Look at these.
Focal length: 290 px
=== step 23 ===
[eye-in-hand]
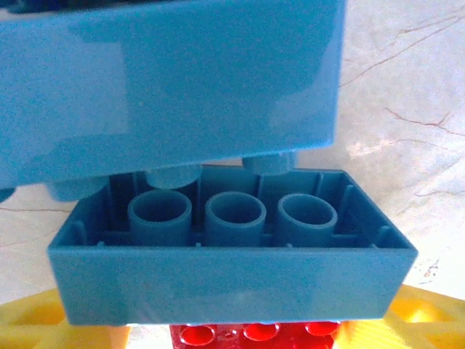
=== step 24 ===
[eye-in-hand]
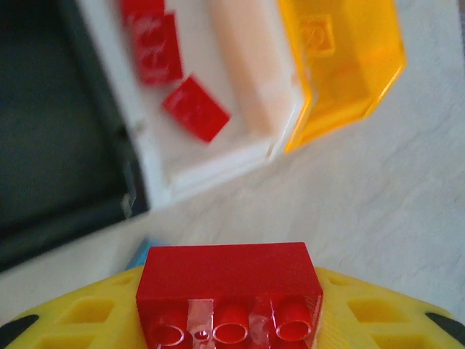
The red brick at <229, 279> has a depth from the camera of 2.8 in.
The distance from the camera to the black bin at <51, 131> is 8.0 in.
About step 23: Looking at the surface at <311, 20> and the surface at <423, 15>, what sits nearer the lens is the surface at <311, 20>.
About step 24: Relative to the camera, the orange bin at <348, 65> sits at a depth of 11.0 in.
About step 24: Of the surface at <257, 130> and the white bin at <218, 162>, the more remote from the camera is the surface at <257, 130>.
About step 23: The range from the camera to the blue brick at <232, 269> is 1.9 in.
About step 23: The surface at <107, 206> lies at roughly 2.6 in from the camera.
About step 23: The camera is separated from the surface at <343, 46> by 2.4 in.
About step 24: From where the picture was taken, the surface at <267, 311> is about 2.7 in away.
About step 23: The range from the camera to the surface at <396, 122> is 2.8 in.
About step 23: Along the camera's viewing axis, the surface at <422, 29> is 2.4 in out.
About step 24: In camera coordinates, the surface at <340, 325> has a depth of 2.4 in.
